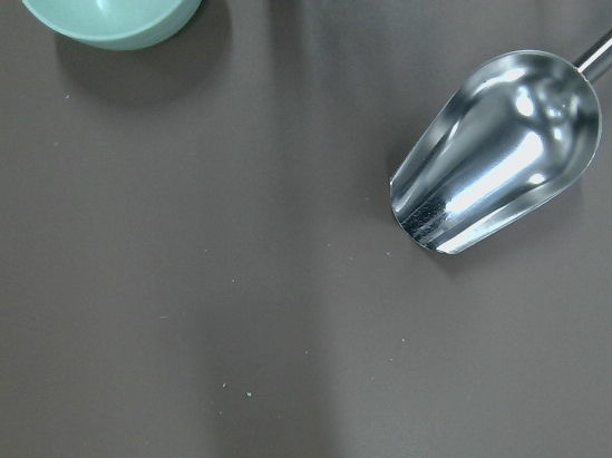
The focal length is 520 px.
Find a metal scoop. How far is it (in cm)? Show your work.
Location: (514, 138)
Edges: (483, 65), (592, 157)
Size in the image = √((592 − 483)² + (157 − 65)²) = 143 px
Real size ≈ 9.2 cm
Distance = focal length × real size / size in the image = 520 × 9.2 / 143 = 33.5 cm
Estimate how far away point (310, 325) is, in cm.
37.3
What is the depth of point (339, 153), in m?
0.378
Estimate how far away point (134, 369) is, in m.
0.377
